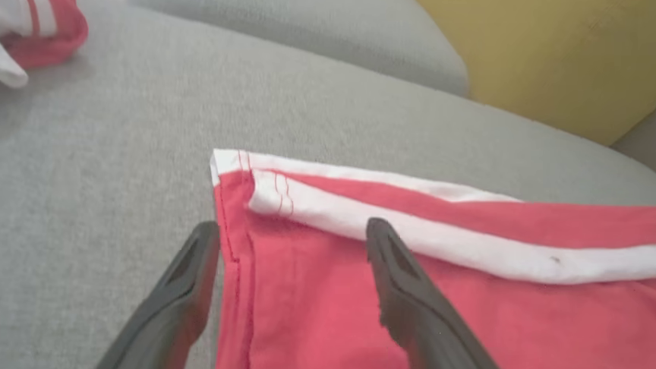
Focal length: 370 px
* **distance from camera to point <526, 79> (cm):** 65.6
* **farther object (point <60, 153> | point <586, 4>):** point <586, 4>
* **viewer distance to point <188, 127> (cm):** 20.7
